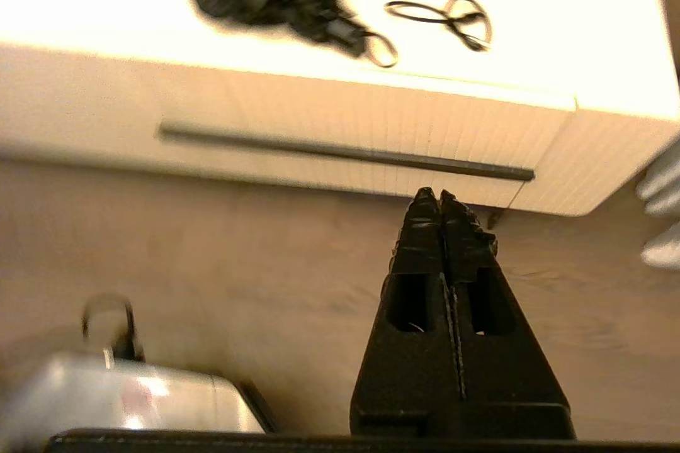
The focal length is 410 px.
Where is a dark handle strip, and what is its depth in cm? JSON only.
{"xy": [172, 131], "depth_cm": 62.4}
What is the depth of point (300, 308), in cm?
81.2
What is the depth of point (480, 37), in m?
0.520
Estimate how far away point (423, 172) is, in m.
0.673
